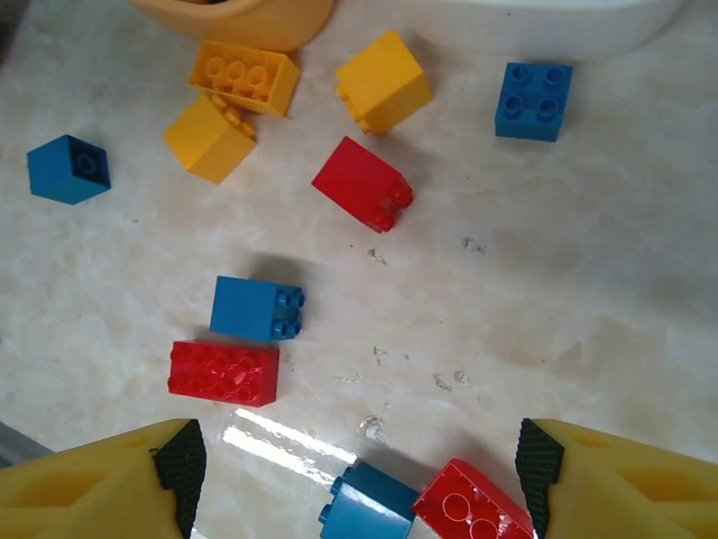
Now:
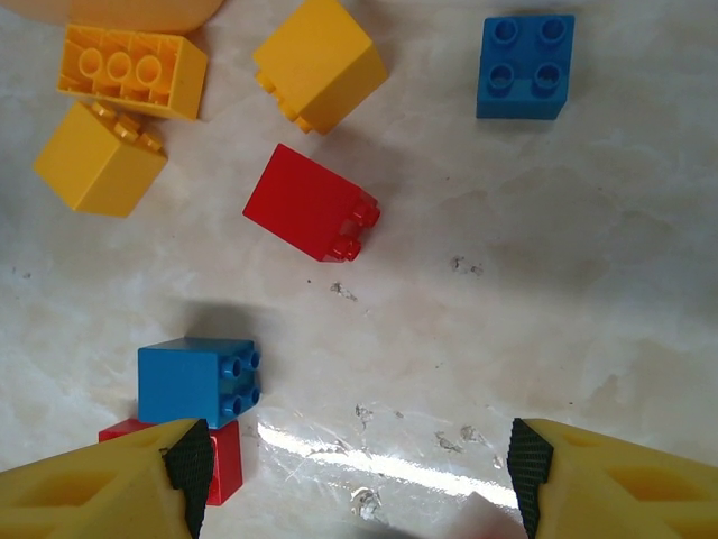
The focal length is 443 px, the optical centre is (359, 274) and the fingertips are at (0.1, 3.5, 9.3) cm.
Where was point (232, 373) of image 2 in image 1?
[285, 302]
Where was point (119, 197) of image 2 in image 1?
[218, 167]
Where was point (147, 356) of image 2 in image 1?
[224, 283]
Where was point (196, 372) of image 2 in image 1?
[259, 297]
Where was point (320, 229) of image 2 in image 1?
[366, 200]
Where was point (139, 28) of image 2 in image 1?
[254, 46]
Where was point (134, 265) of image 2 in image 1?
[217, 221]
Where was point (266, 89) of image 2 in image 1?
[341, 97]
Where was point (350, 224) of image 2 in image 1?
[389, 201]
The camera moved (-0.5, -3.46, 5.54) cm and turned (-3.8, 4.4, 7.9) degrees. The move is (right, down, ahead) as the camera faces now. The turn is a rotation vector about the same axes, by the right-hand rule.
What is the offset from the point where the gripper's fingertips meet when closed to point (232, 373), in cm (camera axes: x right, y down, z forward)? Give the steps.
Match in image 1: (285, 302)
Lens distortion: small
Corrected for the turn = (285, 302) rotated by (3.8, -4.4, -7.9) degrees = (252, 285)
Parallax in y = 285 - 373 = -88 px
Pixels from centre = 285 - 274 = 11 px
Depth = (focal length * move down - pixels from centre * move ahead) / parallax = (443 * (-3.46) - 11 * 5.54) / (-88) = (-1532.78 - 60.94) / (-88) = -1593.72 / (-88) = 18.1 cm
Right of the camera = (x - centre x) * depth / focal length = (232 - 359) * 18.1 / 443 = -5.2 cm
Down from the camera = (y - centre y) * depth / focal length = (373 - 274) * 18.1 / 443 = 4.0 cm
Offset = (right, down, depth) - fingertips = (-5.2, 4.0, 18.1) - (0.1, 3.5, 9.3) = (-5.3, 0.5, 8.8) cm
Between the fingers? no
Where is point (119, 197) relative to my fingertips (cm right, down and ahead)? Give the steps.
Match in image 1: (218, 167)
Lens distortion: small
Corrected for the turn = (218, 167) rotated by (3.8, -4.4, -7.9) degrees = (160, 156)
Parallax in x = 160 - 119 = 41 px
Pixels from centre = 160 - 359 = -199 px
Depth = (focal length * move right - pixels from centre * move ahead) / parallax = (443 * (-0.5) - (-199) * 5.54) / 41 = (-221.5 - (-1102.46)) / 41 = 880.96 / 41 = 21.5 cm
Right of the camera = (x - centre x) * depth / focal length = (119 - 359) * 21.5 / 443 = -11.6 cm
Down from the camera = (y - centre y) * depth / focal length = (197 - 274) * 21.5 / 443 = -3.7 cm
Offset = (right, down, depth) - fingertips = (-11.6, -3.7, 21.5) - (0.1, 3.5, 9.3) = (-11.7, -7.2, 12.2) cm
Between the fingers? no
